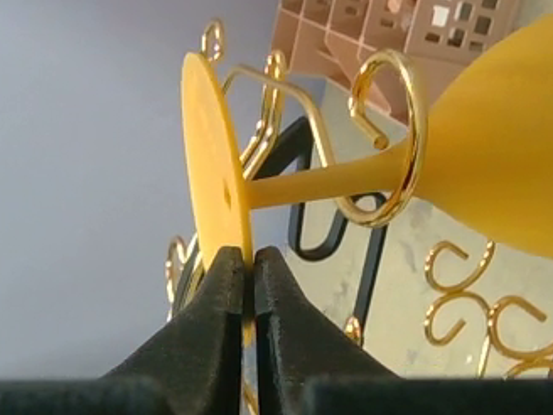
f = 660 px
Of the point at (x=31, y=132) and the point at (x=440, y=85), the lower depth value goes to the point at (x=440, y=85).
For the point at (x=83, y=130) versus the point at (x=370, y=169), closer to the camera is the point at (x=370, y=169).
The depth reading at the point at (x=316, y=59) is 74.5 centimetres.
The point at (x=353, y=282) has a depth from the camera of 75.5 centimetres.
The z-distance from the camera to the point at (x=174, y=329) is 9.6 centimetres.
